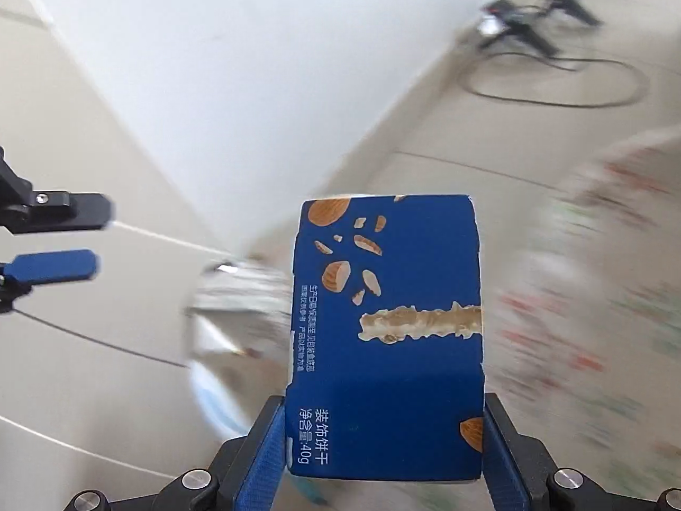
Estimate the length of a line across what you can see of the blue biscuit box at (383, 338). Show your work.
Physical size ≈ 6.0 cm
Endpoints: (293, 338), (482, 338)
Apparent size = 482 - 293 = 189 px
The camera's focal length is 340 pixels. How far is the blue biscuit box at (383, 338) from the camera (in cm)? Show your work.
Depth = focal length · physical size / apparent size = 340 · 6.0 / 189 = 10.8 cm
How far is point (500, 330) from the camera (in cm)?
15.0
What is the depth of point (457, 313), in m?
0.10
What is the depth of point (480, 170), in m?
0.65
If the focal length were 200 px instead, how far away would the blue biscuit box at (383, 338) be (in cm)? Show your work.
Depth = focal length · physical size / apparent size = 200 · 6.0 / 189 = 6.3 cm
